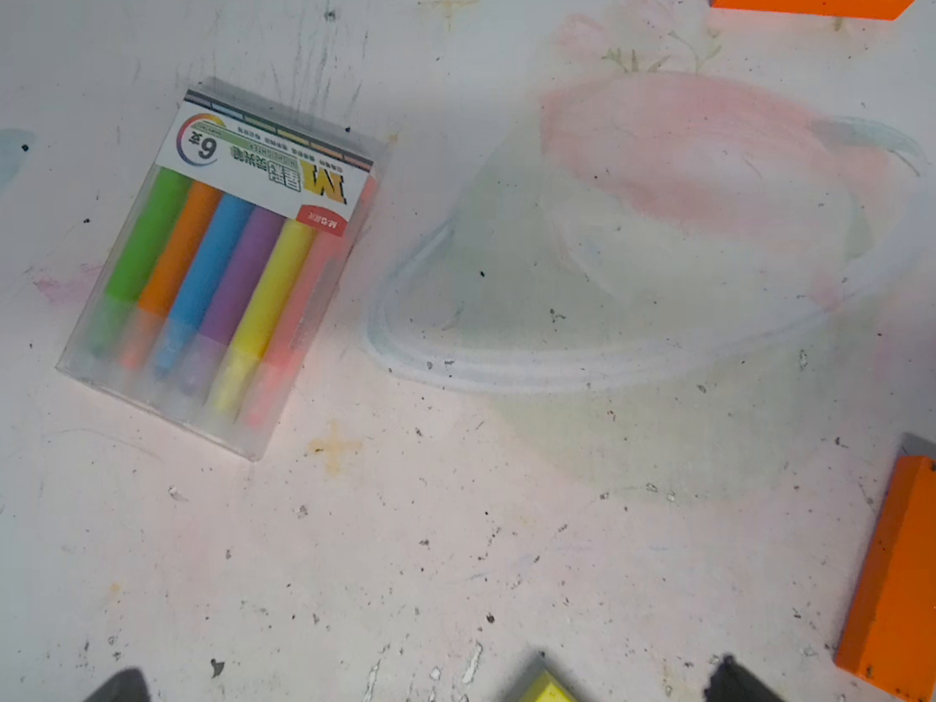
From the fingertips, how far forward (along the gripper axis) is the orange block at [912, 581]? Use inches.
3.9 in in the pointing direction.
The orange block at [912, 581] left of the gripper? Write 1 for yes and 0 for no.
0
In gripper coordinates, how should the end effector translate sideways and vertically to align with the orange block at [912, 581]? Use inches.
It's 7.6 in to the right and 3.6 in down in the gripper's frame.
